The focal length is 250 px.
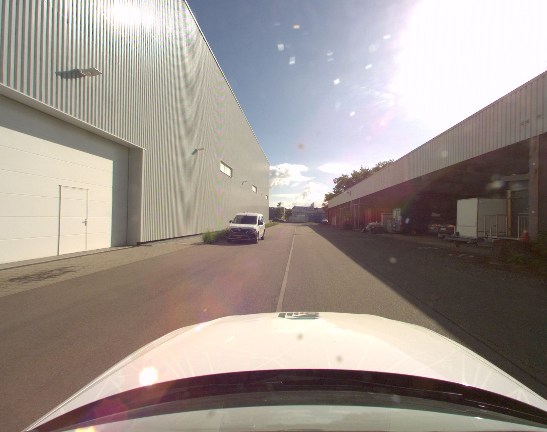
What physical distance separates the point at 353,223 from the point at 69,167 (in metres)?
29.7

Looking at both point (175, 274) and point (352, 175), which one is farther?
point (352, 175)

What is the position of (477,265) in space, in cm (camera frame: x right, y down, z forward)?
(611, 145, 696)

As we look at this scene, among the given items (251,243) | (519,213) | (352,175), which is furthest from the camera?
(352,175)

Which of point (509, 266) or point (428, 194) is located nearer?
point (509, 266)

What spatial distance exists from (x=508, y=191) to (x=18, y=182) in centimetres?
1744

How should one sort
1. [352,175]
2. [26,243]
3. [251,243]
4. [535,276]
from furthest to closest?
[352,175] → [251,243] → [26,243] → [535,276]

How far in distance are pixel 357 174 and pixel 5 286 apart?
70258 mm

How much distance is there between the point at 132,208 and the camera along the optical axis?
1208 centimetres

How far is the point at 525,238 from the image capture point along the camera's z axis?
681cm

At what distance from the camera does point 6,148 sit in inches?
291

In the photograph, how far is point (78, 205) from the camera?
31.4ft

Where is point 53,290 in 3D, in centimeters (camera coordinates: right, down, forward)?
(-409, 139, 511)

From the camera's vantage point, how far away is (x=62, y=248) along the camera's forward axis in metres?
9.04

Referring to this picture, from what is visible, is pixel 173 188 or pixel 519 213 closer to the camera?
pixel 519 213

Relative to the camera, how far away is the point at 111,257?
890 cm

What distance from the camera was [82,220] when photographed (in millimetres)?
9768

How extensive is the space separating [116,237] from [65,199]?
2849mm

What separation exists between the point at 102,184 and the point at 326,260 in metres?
9.28

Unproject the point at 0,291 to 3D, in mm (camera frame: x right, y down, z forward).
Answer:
(-4890, 1349, 5005)

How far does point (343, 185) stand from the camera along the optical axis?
62.9m

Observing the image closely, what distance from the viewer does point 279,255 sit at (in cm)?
1044

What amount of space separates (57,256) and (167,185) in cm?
633
